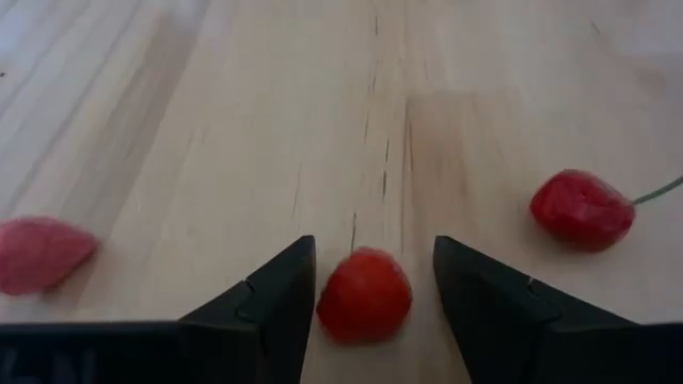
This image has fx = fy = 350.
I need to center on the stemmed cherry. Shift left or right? right
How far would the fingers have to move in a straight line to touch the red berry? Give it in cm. 1.8
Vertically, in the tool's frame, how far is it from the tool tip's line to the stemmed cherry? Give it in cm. up 1.9
